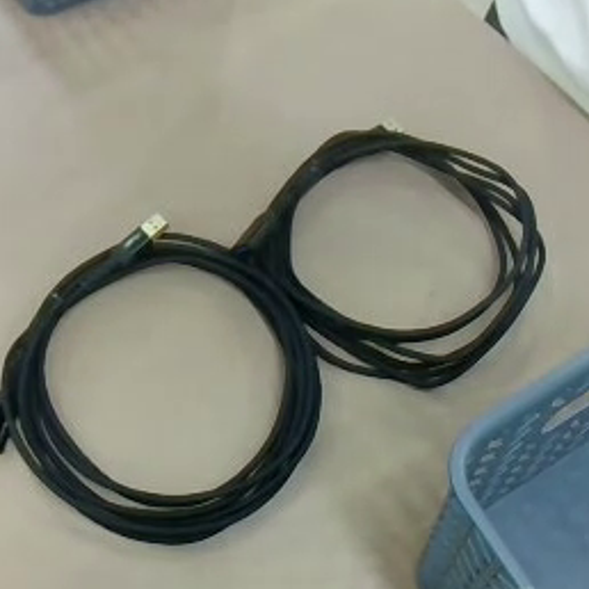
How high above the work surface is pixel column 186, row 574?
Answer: 0.0 centimeters.
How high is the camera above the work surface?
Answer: 39.1 centimeters.
